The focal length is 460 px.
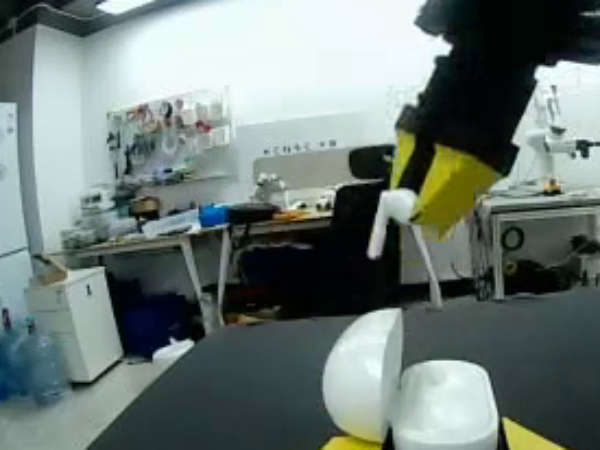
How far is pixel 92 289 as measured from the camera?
104.99 inches

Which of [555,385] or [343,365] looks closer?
[343,365]

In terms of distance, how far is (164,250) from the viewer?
326.8 cm

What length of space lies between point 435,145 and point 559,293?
580 mm

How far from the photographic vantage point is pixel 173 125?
3.41 meters

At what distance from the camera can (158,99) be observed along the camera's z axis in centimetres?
346.0

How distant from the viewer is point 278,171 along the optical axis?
3.22m

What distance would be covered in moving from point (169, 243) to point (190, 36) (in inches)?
63.90

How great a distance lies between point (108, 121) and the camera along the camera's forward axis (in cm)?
360.2

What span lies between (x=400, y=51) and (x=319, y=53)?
56.9cm

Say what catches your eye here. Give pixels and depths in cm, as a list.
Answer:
- white earbud (393,210): 19.2 cm

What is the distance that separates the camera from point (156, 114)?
344.9 centimetres

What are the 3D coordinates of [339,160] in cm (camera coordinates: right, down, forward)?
(25.7, -43.3, 310.6)

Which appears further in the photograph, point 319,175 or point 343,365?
point 319,175

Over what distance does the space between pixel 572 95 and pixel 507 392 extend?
300.5 centimetres

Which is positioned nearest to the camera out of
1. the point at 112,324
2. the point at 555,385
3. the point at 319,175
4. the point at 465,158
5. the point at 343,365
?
the point at 343,365

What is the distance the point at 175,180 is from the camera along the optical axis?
3.44 metres

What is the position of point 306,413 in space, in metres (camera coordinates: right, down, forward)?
(-0.002, 0.180, 0.422)
